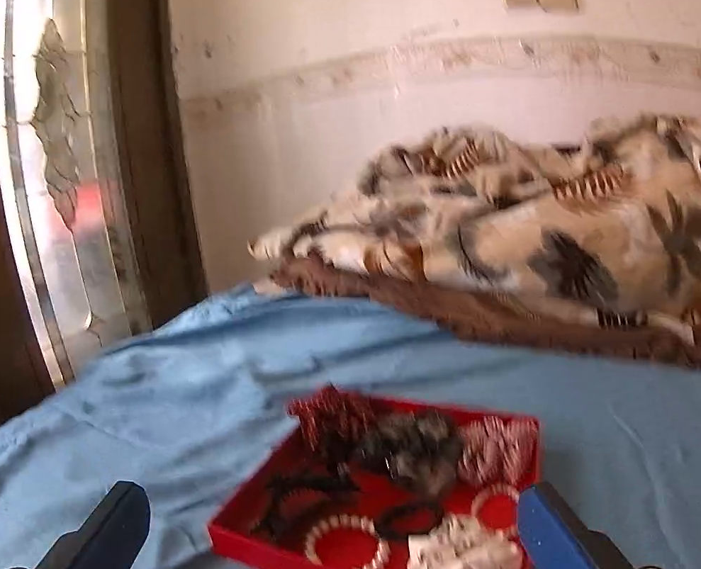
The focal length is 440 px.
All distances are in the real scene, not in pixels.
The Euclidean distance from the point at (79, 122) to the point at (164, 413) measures 860mm.
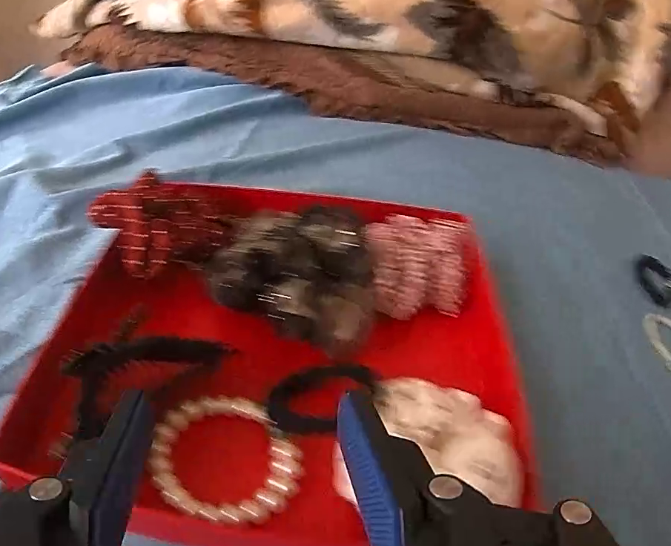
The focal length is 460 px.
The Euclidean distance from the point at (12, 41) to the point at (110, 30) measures 519mm.
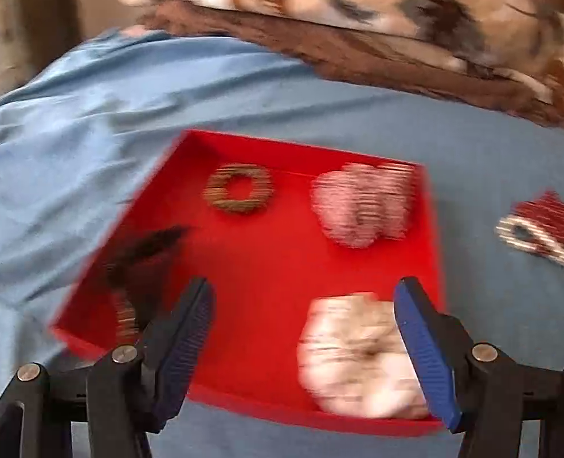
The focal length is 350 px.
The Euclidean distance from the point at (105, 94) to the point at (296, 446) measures 525mm.
